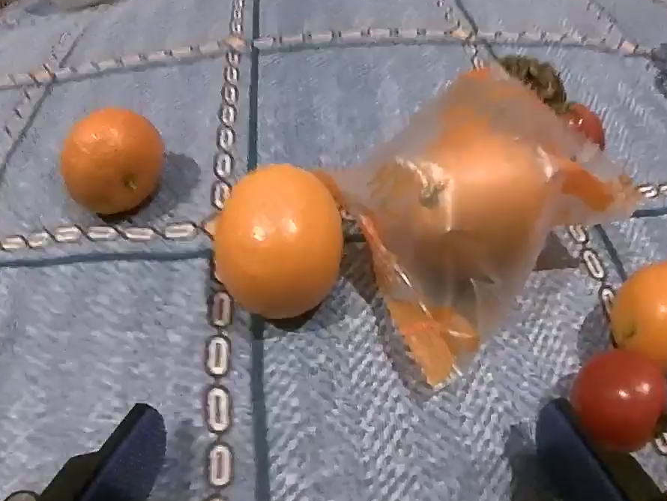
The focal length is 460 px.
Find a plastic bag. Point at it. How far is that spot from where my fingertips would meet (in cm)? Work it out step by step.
Where the fingertips would meet: pixel (347, 393), depth ≈ 13.1 cm
Plastic bag: pixel (456, 203), depth ≈ 11.4 cm
Ahead = object depth − fingertip depth = 11.4 − 13.1 = -1.7 cm
Right of the fingertips ≈ 2.7 cm
Down from the fingertips ≈ -5.2 cm
Distance = √(ahead² + right² + down²) = √((-1.7)² + 2.7² + (-5.2)²) = 6.1 cm
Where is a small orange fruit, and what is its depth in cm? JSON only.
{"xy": [114, 152], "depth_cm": 14.2}
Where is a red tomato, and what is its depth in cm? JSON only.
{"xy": [622, 393], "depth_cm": 9.9}
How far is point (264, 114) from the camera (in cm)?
19.2
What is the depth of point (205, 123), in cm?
19.0
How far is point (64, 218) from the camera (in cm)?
15.9
